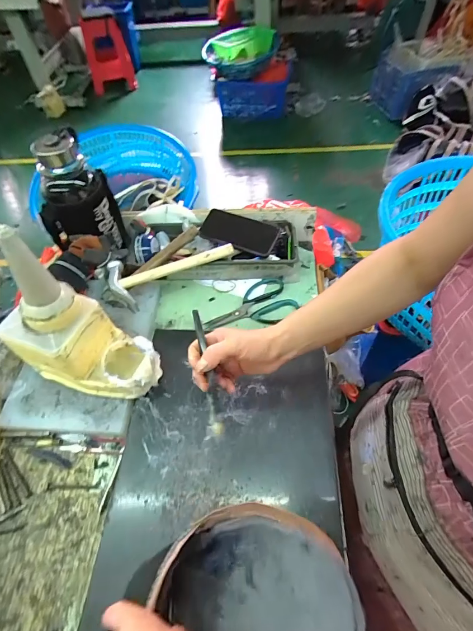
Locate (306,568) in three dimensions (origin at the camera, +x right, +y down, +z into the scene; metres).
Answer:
(0.080, 0.288, 0.379)

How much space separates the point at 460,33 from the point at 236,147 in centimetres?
148.7

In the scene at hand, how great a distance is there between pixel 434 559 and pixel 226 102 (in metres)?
2.577

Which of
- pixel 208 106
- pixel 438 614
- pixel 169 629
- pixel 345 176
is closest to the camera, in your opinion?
pixel 169 629

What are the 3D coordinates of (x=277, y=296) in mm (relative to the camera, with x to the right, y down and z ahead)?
(82, -37, 665)

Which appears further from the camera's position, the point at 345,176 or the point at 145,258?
the point at 345,176

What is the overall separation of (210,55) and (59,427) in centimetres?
239.3

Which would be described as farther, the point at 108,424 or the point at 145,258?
the point at 145,258

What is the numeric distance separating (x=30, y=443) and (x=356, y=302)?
1.738ft

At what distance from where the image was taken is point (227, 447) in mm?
484

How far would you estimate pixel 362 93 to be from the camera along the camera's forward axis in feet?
7.253

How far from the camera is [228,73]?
2031 millimetres

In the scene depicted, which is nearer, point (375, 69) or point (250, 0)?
point (250, 0)

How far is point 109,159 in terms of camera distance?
1.253 meters

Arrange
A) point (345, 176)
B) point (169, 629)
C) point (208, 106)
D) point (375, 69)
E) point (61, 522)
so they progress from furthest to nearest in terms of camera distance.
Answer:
point (208, 106) > point (375, 69) > point (345, 176) > point (61, 522) > point (169, 629)

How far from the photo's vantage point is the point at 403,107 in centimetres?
224.9

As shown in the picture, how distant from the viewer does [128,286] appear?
61.2 cm

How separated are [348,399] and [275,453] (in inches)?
34.57

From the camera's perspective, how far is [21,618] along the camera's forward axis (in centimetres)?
40.4

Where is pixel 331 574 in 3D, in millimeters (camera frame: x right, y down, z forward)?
(108, 293, 377)

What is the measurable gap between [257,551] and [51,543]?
0.285 meters

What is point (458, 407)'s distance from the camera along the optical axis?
0.853ft

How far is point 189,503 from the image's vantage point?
44.8cm
